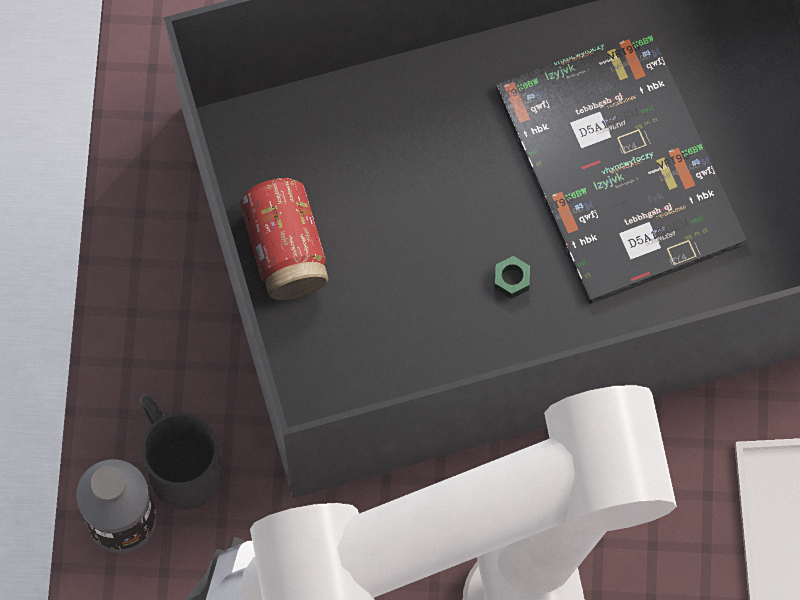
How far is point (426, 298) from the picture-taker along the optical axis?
284.5 centimetres

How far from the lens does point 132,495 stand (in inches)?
105.44

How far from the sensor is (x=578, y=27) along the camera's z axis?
2.929 m

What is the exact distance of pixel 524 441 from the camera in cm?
280.6

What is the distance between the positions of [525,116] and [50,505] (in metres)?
0.956

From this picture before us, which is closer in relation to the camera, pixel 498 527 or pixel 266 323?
pixel 498 527

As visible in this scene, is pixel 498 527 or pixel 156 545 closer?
pixel 498 527

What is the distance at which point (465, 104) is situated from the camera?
9.530ft

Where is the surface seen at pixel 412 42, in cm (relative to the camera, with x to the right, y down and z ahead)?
(1.2, -24.6, 290.4)

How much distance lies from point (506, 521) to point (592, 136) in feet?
2.290

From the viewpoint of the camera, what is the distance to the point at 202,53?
2785 mm

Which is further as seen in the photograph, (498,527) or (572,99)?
(572,99)

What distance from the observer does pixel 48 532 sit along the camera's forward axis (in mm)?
3554

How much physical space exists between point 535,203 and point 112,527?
51.7 cm

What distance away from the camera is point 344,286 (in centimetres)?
284.9

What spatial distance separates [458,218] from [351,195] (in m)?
0.104

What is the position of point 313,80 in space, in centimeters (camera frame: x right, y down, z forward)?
(-8.3, -21.0, 291.3)
